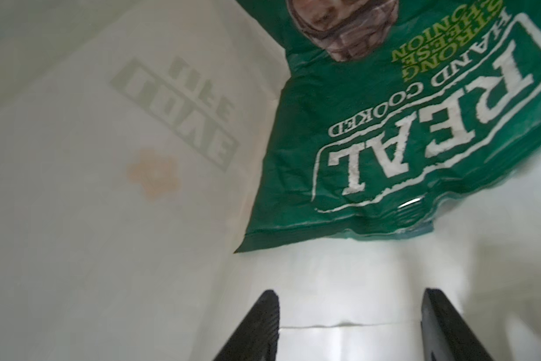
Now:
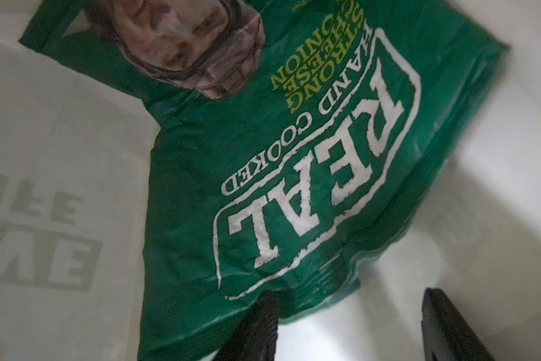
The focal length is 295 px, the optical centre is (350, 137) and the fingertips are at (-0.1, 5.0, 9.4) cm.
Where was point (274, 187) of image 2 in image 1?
[373, 137]
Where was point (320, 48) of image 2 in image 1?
[445, 33]
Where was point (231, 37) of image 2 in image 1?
[367, 12]
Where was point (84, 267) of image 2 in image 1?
[226, 155]
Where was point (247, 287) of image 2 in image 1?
[333, 207]
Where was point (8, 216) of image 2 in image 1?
[196, 100]
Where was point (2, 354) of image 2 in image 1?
[178, 186]
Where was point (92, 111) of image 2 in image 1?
[251, 48]
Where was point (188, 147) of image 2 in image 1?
[309, 93]
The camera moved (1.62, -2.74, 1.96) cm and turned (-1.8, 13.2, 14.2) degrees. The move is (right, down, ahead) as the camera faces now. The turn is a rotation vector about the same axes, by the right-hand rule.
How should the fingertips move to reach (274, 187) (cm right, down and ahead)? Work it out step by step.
Same point in image 1: (373, 137)
Lens distortion: small
Corrected for the turn = (373, 137) rotated by (1.8, -13.2, -14.2) degrees = (303, 131)
Shift in y = 131 - 187 = -56 px
Pixels from centre = 131 - 137 = -6 px
Depth = (focal length * move down - pixels from centre * move ahead) / shift = (295 * (-2.74) - (-6) * 1.96) / (-56) = (-808.3 - (-11.76)) / (-56) = -796.54 / (-56) = 14.2 cm
Right of the camera = (x - centre x) * depth / focal length = (274 - 350) * 14.2 / 295 = -3.7 cm
Down from the camera = (y - centre y) * depth / focal length = (187 - 137) * 14.2 / 295 = 2.4 cm
From the fingertips = (right, down, depth) - fingertips = (-3.7, 2.4, 14.2) - (-0.1, 5.0, 9.4) = (-3.6, -2.6, 4.8) cm
Between the fingers? no
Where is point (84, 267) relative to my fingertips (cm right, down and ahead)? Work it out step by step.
Same point in image 1: (226, 155)
Lens distortion: small, but non-square pixels can throw off triangulation
Depth ≈ 13.2 cm
Right of the camera ≈ -11.9 cm
Down from the camera ≈ 5.4 cm
From the fingertips = (right, down, depth) - fingertips = (-11.9, 5.4, 13.2) - (-0.1, 5.0, 9.4) = (-11.8, 0.4, 3.8) cm
Between the fingers? no
